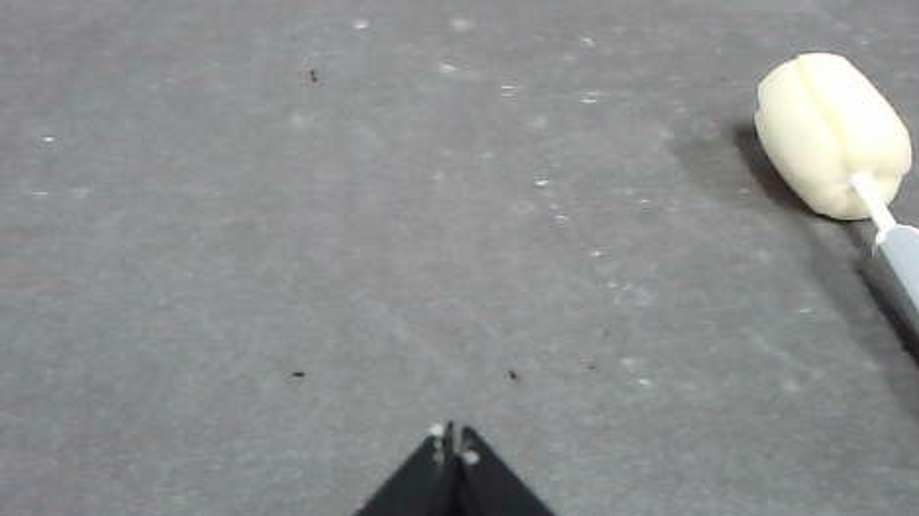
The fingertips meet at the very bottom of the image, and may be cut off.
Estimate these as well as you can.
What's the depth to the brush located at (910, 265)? 32.8 cm
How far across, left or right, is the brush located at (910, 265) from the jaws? Right 16.6 cm
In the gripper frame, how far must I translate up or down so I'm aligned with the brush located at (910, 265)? Down 4.0 cm
